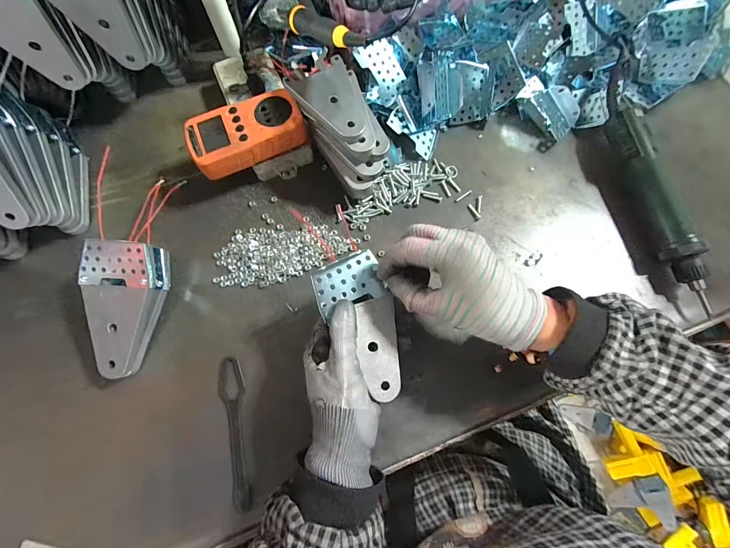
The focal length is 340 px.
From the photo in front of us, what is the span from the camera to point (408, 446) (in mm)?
334

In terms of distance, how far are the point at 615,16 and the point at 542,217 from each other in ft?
1.166

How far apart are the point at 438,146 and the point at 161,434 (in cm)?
46.2

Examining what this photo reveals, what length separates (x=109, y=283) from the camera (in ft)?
1.109

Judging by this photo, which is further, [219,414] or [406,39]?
[406,39]

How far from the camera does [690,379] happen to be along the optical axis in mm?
242

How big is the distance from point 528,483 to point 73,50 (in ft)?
2.205

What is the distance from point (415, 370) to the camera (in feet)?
1.171

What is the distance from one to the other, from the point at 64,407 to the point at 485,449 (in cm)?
49.1

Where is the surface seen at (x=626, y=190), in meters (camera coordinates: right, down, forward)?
(0.314, -0.100, 0.405)

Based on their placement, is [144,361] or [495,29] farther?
[495,29]

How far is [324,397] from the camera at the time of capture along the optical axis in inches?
10.42

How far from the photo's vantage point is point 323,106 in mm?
347

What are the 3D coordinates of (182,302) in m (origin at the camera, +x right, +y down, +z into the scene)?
(-0.206, 0.032, 0.381)

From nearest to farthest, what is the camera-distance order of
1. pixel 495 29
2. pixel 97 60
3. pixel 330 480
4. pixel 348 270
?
pixel 330 480 < pixel 348 270 < pixel 97 60 < pixel 495 29

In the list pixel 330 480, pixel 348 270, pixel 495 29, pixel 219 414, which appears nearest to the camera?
pixel 330 480

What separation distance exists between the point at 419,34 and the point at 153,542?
2.092 feet

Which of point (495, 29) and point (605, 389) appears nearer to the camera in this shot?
point (605, 389)

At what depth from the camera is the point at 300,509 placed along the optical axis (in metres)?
0.254

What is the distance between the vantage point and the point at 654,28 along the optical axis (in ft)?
1.518

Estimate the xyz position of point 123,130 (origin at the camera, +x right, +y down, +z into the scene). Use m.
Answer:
(-0.342, -0.203, 0.478)

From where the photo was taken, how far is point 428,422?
341 mm

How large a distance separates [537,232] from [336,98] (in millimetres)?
276
